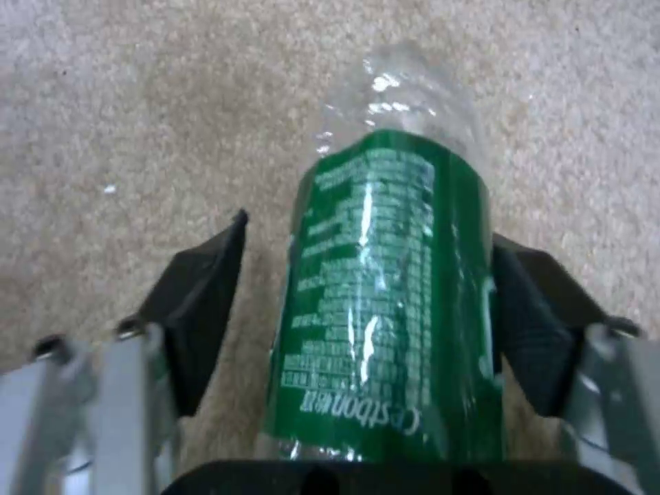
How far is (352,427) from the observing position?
0.265 feet

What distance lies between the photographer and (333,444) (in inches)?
3.21

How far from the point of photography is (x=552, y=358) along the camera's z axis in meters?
0.085

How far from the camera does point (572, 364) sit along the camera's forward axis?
0.267 ft

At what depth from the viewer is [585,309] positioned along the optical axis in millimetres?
84

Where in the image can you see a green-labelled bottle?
(385, 295)

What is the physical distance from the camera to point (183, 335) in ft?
0.267

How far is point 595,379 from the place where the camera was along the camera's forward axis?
7.7 centimetres
